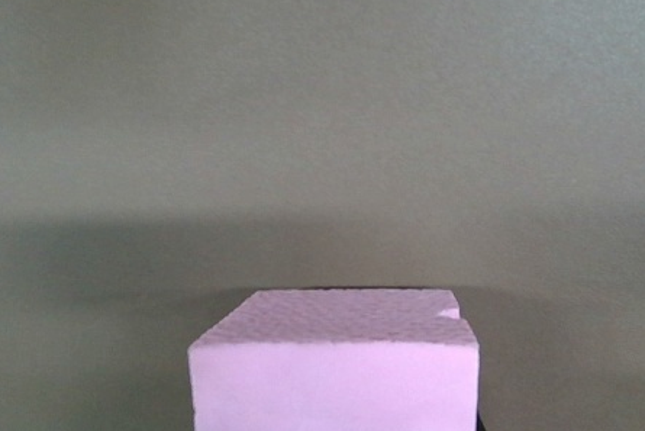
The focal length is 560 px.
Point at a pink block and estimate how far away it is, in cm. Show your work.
Pixel: (336, 393)
Opposite edges: (194, 420), (474, 420)
Span in pixels = 474 - 194 = 280 px
True span ≈ 5.6 cm
Depth = focal length * true span / span in pixels = 560 * 5.6 / 280 = 11.2 cm
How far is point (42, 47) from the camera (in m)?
0.187
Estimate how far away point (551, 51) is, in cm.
17.8
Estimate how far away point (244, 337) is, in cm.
11.2
